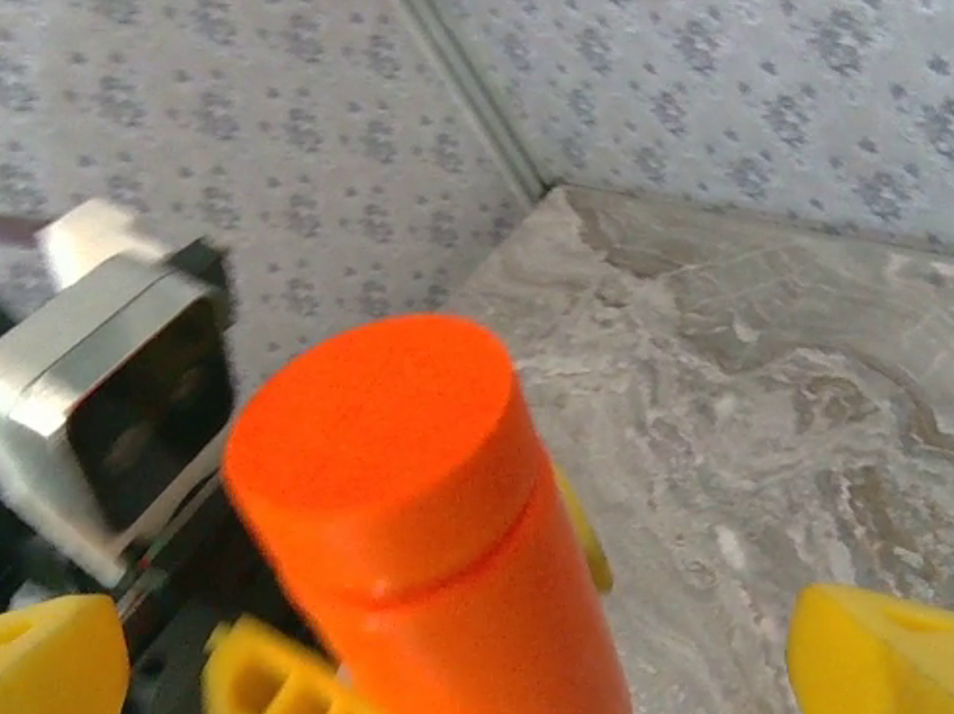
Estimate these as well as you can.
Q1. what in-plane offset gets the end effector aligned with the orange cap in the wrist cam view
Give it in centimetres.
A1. 0.9 cm to the left, then 1.1 cm up

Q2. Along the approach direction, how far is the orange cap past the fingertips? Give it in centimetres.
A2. 2.1 cm

